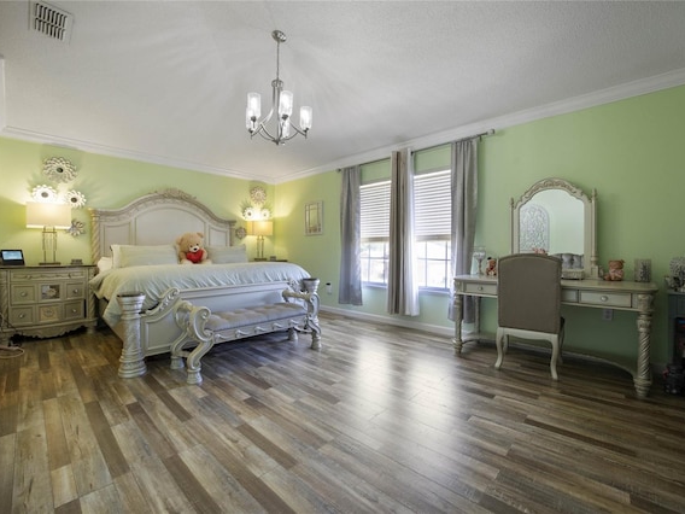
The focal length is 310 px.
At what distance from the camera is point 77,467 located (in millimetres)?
1447

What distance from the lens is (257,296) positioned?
344cm

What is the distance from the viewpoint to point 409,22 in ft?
6.74

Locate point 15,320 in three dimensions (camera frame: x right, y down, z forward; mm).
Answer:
(-3538, 685, 3280)

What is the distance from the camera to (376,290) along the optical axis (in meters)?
4.55

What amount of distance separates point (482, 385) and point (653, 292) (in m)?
1.38

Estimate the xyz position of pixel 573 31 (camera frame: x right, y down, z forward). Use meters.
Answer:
(1.59, -1.55, 2.11)

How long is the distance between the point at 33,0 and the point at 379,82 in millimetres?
2425

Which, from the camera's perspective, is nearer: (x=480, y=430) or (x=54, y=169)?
(x=480, y=430)

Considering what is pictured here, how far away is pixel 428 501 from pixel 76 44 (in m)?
3.64

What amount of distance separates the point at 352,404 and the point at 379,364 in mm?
780

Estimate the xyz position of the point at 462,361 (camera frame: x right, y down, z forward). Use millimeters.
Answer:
(1138, 992, 2905)

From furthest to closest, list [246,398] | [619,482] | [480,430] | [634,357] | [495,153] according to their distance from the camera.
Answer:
[495,153]
[634,357]
[246,398]
[480,430]
[619,482]

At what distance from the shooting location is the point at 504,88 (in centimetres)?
281

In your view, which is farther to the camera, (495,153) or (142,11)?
(495,153)

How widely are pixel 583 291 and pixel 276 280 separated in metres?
2.92

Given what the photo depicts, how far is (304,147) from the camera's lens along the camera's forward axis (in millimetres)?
4420

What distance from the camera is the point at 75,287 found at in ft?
12.1

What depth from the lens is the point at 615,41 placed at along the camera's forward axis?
2.19 m

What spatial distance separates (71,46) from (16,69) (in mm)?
723

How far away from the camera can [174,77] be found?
2752mm

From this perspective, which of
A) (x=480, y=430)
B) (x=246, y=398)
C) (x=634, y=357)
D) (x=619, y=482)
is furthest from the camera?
(x=634, y=357)

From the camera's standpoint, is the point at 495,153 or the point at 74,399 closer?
the point at 74,399
